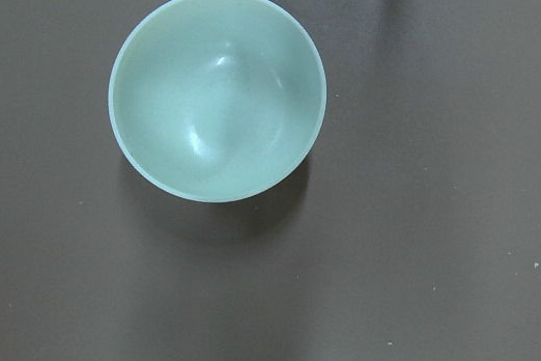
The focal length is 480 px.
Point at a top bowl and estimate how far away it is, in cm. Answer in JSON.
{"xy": [219, 78], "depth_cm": 35.1}
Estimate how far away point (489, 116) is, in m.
0.347
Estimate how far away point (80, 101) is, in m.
0.355
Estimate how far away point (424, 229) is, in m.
0.339
